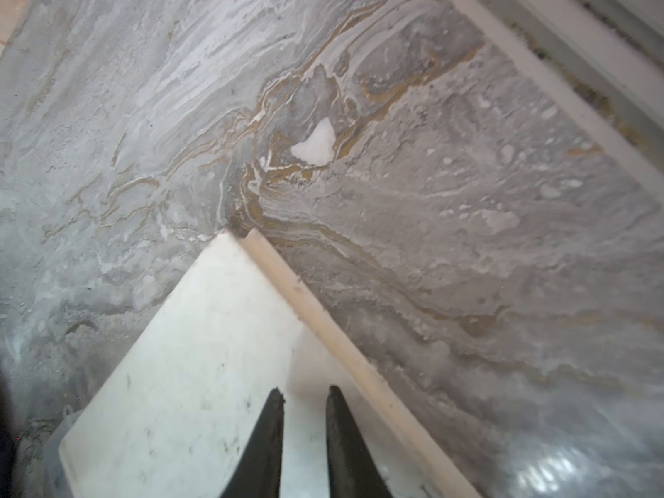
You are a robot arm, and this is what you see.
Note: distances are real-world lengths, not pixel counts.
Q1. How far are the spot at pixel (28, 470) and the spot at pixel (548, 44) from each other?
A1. Approx. 397 mm

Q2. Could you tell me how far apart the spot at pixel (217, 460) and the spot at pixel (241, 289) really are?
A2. Approx. 66 mm

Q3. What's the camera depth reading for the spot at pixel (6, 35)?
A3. Approx. 267 mm

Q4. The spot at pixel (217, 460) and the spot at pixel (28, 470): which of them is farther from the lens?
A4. The spot at pixel (28, 470)

